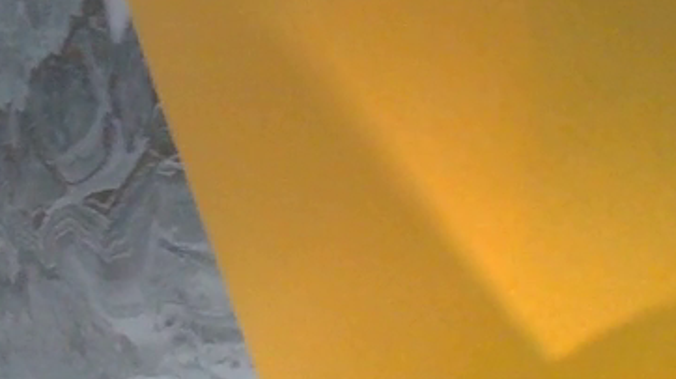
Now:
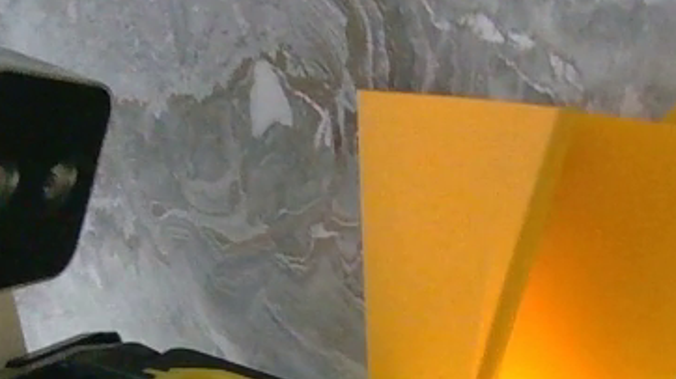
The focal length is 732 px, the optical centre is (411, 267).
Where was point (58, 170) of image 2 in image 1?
moved
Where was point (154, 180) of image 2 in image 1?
[29, 187]
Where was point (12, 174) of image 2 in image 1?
moved
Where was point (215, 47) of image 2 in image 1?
out of view
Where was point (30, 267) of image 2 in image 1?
moved
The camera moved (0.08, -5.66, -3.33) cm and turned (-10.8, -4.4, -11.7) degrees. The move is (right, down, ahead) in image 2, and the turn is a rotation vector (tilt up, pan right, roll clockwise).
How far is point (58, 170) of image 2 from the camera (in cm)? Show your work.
Match in image 1: it moved, so can't triangulate
Depth by eye ≈ 14.5 cm
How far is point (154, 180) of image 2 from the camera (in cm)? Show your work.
Match in image 1: (29, 187)
Lens distortion: small
Without the rotation = (29, 187) rotated by (10.8, 4.4, 11.7) degrees = (119, -24)
Parallax in y = -24 − 180 = -204 px
Pixels from centre = -24 − 267 = -291 px
Depth = (focal length × move down − pixels from centre × move ahead) / parallax = (732 × (-5.66) − (-291) × (-3.33)) / (-204) = (-4143.12 − 969.03) / (-204) = -5112.15 / (-204) = 25.1 cm
